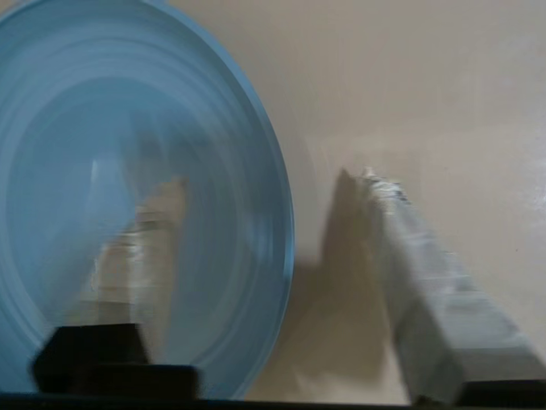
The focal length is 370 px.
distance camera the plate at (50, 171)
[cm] 16.8cm
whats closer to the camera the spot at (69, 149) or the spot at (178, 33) the spot at (178, 33)
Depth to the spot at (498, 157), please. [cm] 12.7cm
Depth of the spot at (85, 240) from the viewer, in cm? 16.7cm
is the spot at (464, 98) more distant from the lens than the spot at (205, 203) no
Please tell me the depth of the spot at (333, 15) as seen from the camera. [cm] 13.7cm
